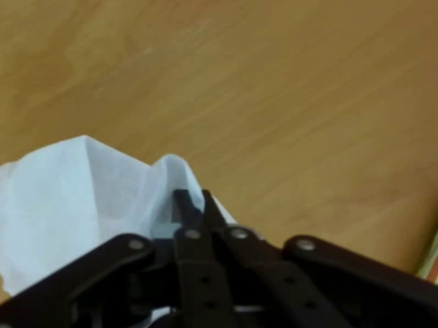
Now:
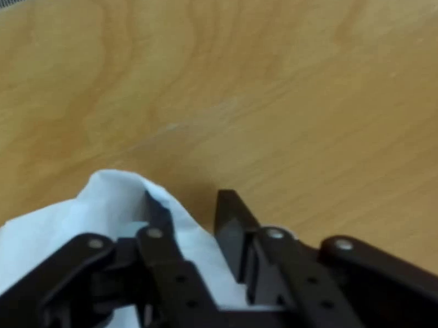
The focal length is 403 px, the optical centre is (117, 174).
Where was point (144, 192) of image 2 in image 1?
moved
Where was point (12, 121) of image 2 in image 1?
[1, 56]
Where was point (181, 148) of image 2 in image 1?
[158, 70]
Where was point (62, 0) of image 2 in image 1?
out of view
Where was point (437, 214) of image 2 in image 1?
[390, 116]
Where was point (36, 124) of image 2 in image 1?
[24, 57]
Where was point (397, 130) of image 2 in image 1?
[353, 40]
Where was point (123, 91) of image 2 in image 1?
[101, 20]
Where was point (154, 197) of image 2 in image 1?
moved
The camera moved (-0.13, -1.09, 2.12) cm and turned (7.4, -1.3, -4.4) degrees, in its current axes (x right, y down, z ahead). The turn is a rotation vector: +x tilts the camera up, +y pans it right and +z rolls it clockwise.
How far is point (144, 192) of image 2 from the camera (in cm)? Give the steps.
In image 1: it moved, so can't triangulate
Depth by eye ≈ 16.1 cm
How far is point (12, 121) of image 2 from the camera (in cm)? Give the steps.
In image 1: (1, 56)
Lens distortion: small
Without the rotation = (1, 56) rotated by (-7.4, 1.3, 4.4) degrees = (21, 103)
Parallax in y = 103 − 121 = -18 px
Pixels from centre = 103 − 174 = -71 px
Depth = (focal length × move down − pixels from centre × move ahead) ÷ parallax = (403 × (-1.09) − (-71) × 2.12) ÷ (-18) = (-439.27 − (-150.52)) ÷ (-18) = -288.75 ÷ (-18) = 16.0 cm
